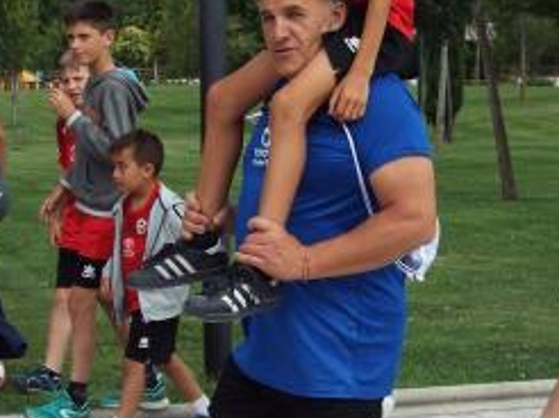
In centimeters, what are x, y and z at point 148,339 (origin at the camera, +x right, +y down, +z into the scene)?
(-52, 52, 780)

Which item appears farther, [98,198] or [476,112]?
[476,112]

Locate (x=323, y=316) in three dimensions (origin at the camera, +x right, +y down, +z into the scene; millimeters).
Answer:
(112, 274, 4927)

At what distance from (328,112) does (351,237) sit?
0.36 meters

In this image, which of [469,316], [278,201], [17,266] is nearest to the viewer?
[278,201]

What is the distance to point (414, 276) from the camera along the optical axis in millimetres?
4976

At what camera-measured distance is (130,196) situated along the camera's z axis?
8.06 meters

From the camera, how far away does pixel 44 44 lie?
60.3 metres

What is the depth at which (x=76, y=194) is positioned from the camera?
8.41 m

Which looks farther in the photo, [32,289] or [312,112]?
[32,289]

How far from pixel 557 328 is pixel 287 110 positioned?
7091 mm

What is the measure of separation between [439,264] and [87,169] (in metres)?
7.22

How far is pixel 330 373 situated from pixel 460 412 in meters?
4.14

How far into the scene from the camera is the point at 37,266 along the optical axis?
1469cm

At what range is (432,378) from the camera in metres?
9.77

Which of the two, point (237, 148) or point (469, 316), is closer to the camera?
point (237, 148)

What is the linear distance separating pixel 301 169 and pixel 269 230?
0.81 ft

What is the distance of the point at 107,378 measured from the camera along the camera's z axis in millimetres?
9702

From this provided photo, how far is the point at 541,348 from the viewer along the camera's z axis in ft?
35.5

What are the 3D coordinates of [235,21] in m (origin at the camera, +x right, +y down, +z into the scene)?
(-1.25, -5.29, 55.23)

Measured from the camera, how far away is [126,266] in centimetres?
809

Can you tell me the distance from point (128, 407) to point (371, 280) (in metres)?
3.20

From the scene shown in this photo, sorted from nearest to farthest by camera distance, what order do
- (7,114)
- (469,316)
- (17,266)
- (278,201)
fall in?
(278,201) → (469,316) → (17,266) → (7,114)
